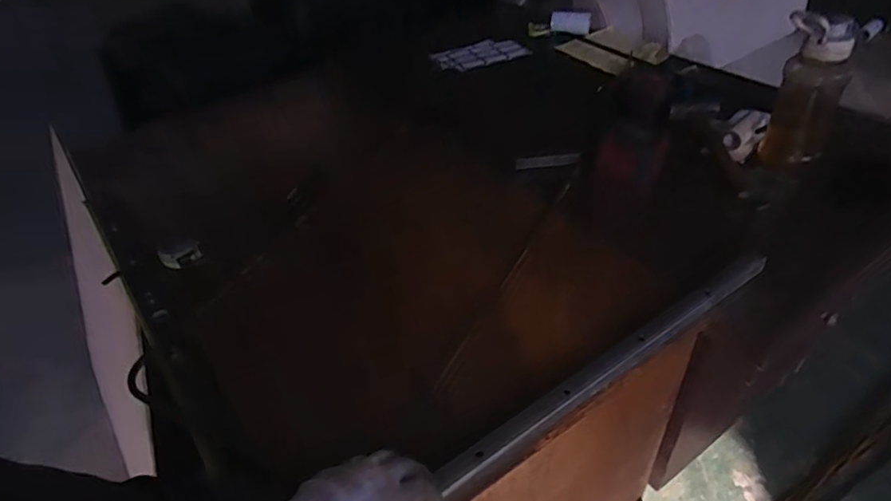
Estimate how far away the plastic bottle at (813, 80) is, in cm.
95.1
